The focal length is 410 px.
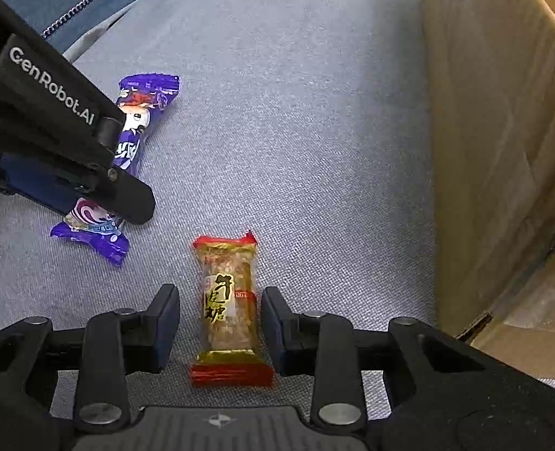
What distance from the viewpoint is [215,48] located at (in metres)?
0.29

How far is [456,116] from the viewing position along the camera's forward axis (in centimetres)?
18.4

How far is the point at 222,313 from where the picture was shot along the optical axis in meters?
0.14

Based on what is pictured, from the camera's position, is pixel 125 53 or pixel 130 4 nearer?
pixel 125 53

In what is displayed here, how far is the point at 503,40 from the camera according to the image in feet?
0.39

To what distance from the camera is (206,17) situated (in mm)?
321

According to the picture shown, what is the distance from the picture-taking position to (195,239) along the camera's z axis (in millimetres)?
191

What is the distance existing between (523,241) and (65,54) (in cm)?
34.9

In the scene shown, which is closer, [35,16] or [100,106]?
[100,106]

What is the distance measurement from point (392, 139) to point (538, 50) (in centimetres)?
14.2

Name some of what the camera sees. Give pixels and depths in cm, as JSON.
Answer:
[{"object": "cardboard box", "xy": [512, 98], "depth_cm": 11.3}, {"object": "gold candy", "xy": [230, 310], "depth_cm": 13.9}]

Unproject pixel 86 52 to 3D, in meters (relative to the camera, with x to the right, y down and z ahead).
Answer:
(-0.162, -0.150, 0.300)

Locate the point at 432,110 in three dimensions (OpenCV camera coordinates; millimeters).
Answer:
(104, -73, 245)

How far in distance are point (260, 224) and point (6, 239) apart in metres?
0.14

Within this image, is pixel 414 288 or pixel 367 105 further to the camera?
pixel 367 105

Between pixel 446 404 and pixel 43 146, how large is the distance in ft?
0.40

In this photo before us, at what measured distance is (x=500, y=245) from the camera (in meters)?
0.12

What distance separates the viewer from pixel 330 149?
22.7 centimetres
